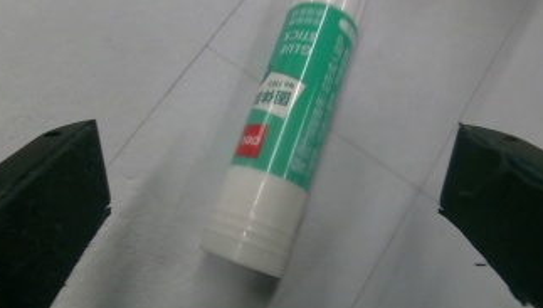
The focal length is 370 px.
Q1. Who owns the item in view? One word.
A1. Unknown

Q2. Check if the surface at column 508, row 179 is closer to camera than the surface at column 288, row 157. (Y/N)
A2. Y

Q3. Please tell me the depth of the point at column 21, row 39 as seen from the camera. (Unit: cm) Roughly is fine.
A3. 13 centimetres

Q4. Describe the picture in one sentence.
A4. A green and white glue stick lies on a pale, lined surface between two dark gripper fingers.

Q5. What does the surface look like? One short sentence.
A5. It is a pale grey-white surface with thin dark lines crossing it.

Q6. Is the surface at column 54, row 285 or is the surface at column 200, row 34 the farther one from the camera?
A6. the surface at column 200, row 34

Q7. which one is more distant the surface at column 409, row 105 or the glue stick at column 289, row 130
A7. the surface at column 409, row 105

